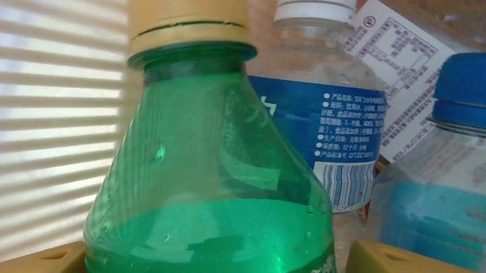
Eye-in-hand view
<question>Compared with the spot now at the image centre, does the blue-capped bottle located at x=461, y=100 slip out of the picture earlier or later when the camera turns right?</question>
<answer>later</answer>
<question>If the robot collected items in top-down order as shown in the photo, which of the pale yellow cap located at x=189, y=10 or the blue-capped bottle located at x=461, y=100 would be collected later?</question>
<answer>the blue-capped bottle</answer>
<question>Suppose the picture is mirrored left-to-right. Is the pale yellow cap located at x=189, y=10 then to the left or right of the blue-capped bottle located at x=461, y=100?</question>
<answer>right</answer>
